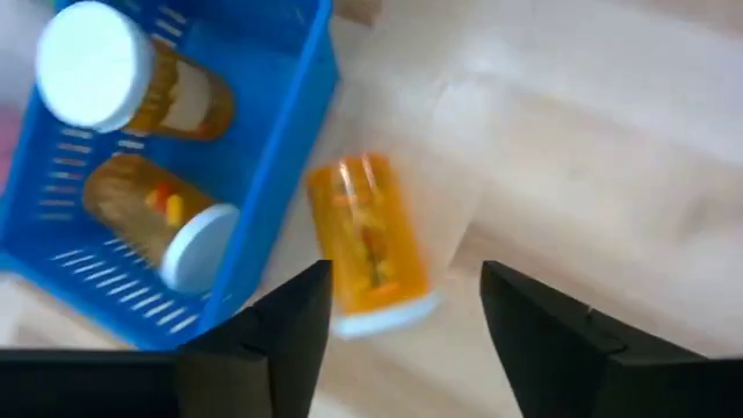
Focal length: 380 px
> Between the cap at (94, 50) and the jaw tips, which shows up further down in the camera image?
the jaw tips
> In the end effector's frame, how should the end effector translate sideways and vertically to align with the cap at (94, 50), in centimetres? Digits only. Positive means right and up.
[-11.2, 6.3]
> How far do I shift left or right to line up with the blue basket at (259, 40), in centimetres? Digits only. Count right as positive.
-6.8
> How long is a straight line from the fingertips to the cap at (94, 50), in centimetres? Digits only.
13.9
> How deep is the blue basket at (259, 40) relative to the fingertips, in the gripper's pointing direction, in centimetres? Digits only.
11.2
